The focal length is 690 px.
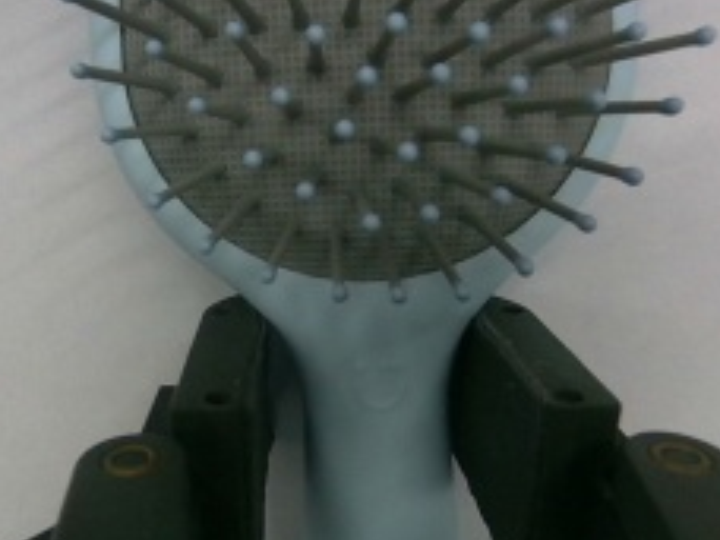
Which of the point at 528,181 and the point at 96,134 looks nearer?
the point at 528,181

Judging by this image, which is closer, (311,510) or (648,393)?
(311,510)

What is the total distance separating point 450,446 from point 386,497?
0.011m

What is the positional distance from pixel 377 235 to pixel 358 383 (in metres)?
0.019

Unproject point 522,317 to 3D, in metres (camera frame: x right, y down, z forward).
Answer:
(0.020, 0.006, 0.088)

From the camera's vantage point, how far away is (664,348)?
114 millimetres

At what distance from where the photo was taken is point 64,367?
0.106m

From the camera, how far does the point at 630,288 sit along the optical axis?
0.372 feet

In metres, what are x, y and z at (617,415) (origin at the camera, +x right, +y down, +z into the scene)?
(0.026, 0.015, 0.071)

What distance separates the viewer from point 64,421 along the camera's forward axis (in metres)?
0.106

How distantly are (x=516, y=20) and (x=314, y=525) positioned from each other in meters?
0.067

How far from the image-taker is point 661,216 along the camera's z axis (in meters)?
0.113

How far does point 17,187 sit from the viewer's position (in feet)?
0.341

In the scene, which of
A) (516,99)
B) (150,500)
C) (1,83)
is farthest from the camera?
(1,83)

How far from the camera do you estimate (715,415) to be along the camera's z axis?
11.6 cm

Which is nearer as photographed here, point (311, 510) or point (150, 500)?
point (150, 500)

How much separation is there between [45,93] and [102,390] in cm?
4.8

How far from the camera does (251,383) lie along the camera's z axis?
7.4 centimetres

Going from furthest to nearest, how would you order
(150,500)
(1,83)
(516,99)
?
1. (1,83)
2. (516,99)
3. (150,500)

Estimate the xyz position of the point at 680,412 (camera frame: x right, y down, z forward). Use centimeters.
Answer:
(5.2, 2.3, 11.5)

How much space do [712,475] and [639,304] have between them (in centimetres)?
5.1

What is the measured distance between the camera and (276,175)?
0.080m
